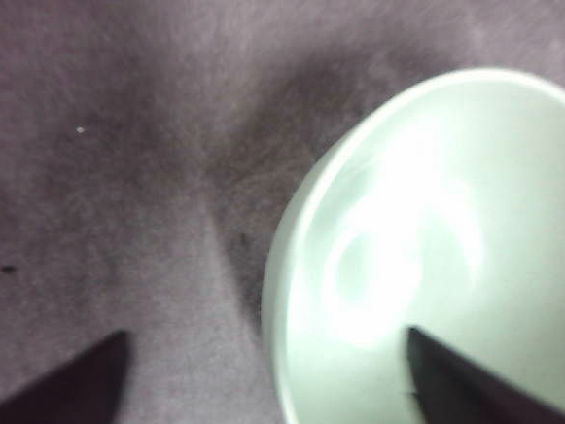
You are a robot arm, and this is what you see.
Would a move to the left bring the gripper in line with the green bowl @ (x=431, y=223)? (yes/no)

No

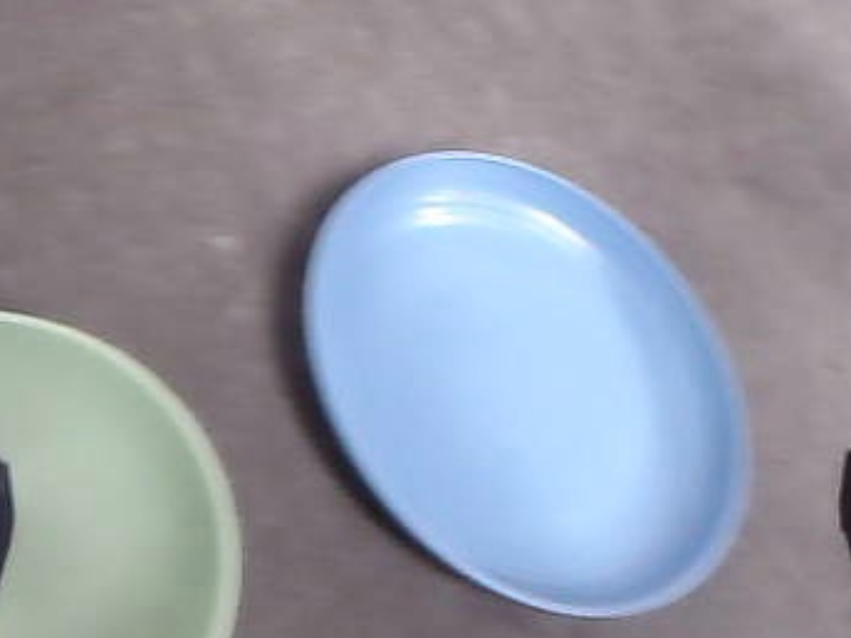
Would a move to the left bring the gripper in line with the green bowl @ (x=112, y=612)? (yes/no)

Yes

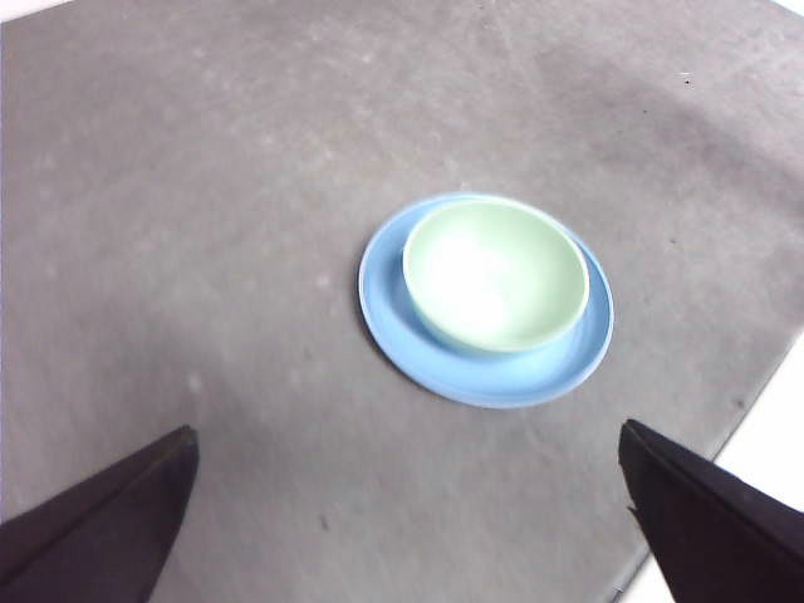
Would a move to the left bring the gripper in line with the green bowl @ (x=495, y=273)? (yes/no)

No

